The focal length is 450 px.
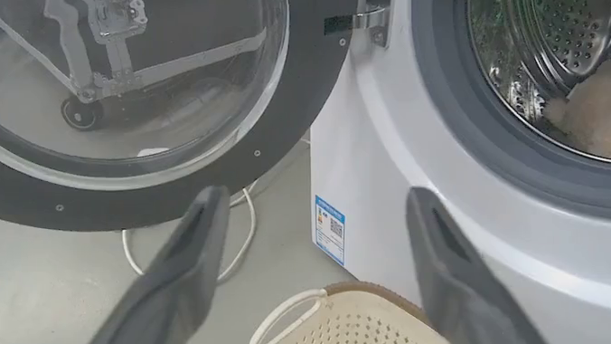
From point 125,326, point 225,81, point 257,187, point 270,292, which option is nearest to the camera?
point 125,326

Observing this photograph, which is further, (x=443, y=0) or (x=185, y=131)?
(x=443, y=0)

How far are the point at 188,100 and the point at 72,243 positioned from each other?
0.61m

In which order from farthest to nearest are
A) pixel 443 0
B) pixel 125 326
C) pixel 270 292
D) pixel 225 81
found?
1. pixel 270 292
2. pixel 443 0
3. pixel 225 81
4. pixel 125 326

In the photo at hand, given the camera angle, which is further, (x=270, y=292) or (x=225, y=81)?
(x=270, y=292)

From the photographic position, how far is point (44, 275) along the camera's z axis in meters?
0.78

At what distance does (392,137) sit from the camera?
54.1cm

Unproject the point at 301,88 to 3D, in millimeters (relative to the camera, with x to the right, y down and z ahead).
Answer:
(-5, -90, 477)

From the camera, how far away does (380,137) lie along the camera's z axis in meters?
0.54

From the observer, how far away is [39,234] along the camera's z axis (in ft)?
2.85

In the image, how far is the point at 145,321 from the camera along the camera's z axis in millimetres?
72

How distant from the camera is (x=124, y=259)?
81.1 centimetres

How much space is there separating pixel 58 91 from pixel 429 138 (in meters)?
0.38

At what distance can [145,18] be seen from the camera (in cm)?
34.0

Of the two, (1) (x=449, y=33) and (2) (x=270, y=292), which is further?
(2) (x=270, y=292)

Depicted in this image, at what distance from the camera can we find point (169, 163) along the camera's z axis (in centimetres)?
39.4

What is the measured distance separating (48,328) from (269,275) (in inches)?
14.22

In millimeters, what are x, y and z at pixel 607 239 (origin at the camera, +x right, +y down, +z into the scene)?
(268, 60, 387)

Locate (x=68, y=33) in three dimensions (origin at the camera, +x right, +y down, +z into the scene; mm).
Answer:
(-179, -105, 331)

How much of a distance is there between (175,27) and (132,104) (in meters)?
0.07

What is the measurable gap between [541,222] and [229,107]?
32.2 centimetres

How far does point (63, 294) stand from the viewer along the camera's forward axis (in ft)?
2.45

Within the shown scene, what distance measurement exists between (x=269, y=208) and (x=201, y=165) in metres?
0.52
